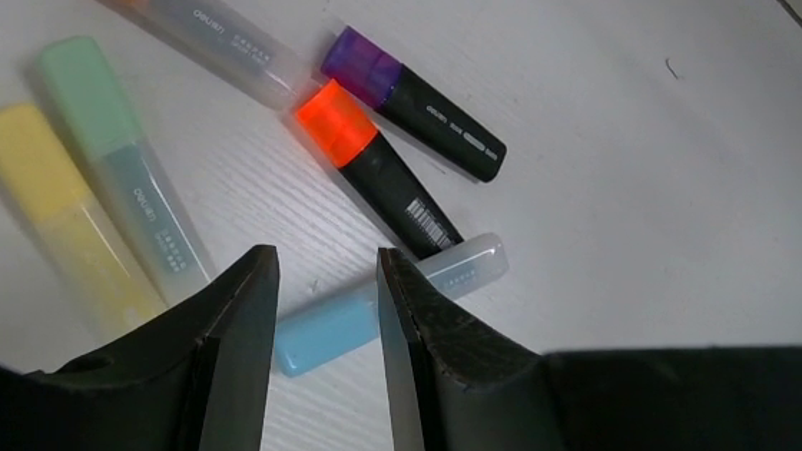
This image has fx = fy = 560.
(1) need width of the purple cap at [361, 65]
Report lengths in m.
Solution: 0.033
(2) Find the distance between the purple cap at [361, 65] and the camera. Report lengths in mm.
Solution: 255
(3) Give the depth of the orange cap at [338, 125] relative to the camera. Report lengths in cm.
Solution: 24.7
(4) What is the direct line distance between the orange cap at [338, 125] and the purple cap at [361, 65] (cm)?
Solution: 3.1
